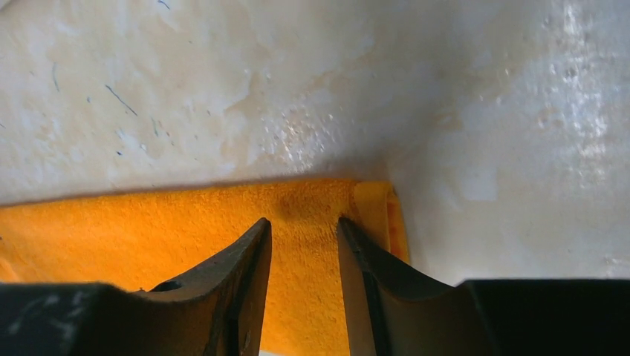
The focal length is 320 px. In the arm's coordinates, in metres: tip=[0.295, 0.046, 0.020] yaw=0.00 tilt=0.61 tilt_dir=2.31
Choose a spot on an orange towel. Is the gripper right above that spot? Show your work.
Orange towel: at (123, 240)
Where the gripper would land: (311, 219)
Error right in the picture ≈ -0.154 m
Error up in the picture ≈ -0.060 m
Picture right, in the arm's axes = (cos(yaw), sin(yaw)) = (cos(0.00), sin(0.00)) = (1.000, 0.000)
Picture up, in the arm's axes = (-sin(yaw), cos(yaw)) = (0.000, 1.000)
Move = error right × picture right + error up × picture up = -0.154 × (1.000, 0.000) + (-0.060) × (0.000, 1.000) = (-0.154, -0.060) m
New position = tip + move = (0.295, 0.046) + (-0.154, -0.060) = (0.141, -0.014) m
Distance to move = √((-0.154)² + (-0.060)²) = 0.165 m
Lined up (within 0.02 m)? 0.165 ≥ 0.02, so no
